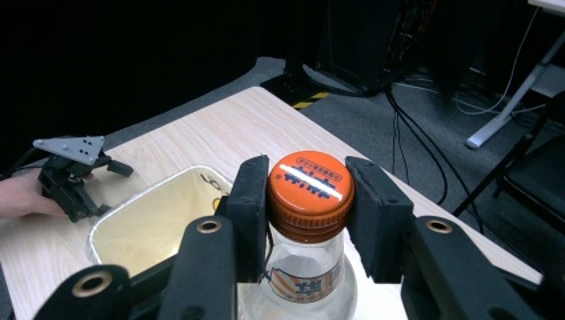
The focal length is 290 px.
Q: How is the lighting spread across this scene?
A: The tabletop is well lit, while the background at the upper left is almost black.
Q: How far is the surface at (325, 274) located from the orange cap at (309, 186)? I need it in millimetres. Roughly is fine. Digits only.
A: 31
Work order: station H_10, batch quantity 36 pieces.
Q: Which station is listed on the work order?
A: Station H_10.
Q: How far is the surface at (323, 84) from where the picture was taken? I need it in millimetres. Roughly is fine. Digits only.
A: 1866
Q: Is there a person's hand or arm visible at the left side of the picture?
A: Yes, partly.
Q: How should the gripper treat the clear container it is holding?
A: Keep it upright and grip it firmly but gently around the lid so it doesn't slip or crack.
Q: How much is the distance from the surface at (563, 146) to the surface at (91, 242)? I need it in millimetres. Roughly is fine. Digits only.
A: 1347
